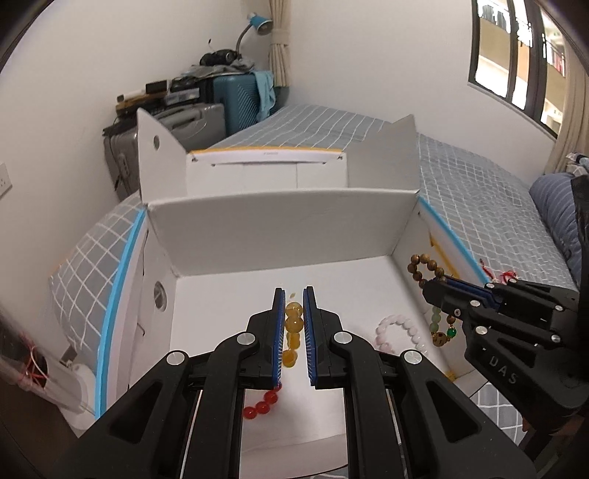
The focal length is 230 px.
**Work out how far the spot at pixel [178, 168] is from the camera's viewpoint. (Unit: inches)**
The depth is 13.6 inches.

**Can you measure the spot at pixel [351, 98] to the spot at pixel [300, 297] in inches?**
45.6 inches

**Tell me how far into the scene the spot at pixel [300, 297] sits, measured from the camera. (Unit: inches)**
10.9 inches from the camera.

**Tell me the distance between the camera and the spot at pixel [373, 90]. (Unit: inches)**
The spot at pixel [373, 90] sits about 36.8 inches away.

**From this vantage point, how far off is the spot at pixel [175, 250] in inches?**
9.7 inches, roughly.

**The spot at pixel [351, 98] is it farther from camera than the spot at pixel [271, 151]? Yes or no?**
yes

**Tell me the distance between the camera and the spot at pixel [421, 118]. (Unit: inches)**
The spot at pixel [421, 118] sits about 36.1 inches away.

